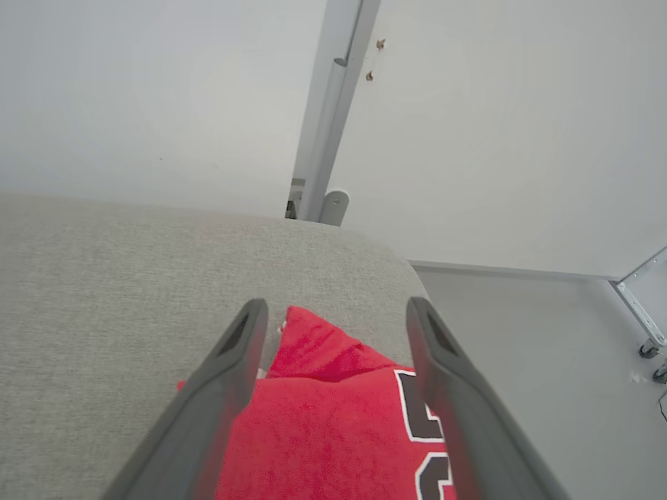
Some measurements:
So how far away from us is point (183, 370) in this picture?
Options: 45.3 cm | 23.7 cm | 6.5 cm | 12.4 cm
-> 23.7 cm
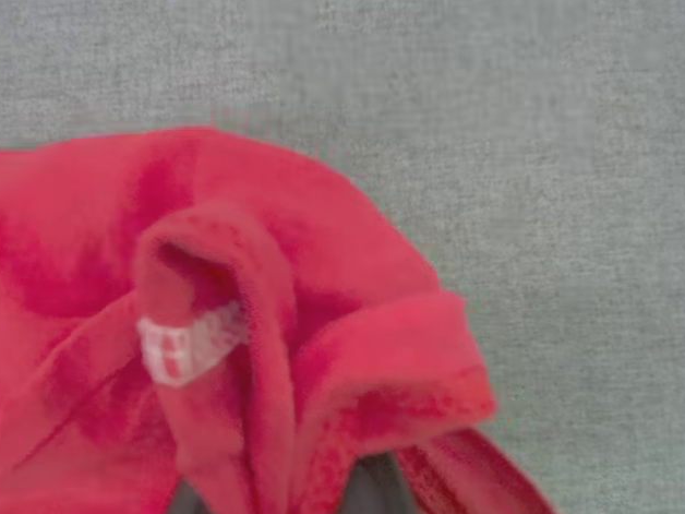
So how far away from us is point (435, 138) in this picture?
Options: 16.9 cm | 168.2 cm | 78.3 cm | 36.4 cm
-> 16.9 cm
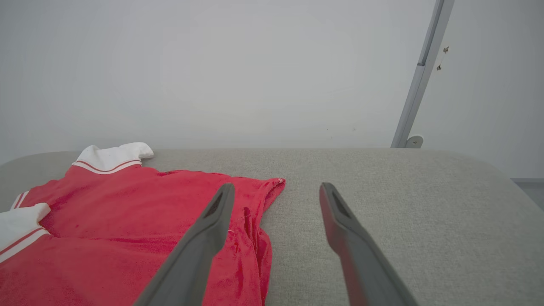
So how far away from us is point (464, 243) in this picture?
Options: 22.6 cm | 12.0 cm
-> 22.6 cm
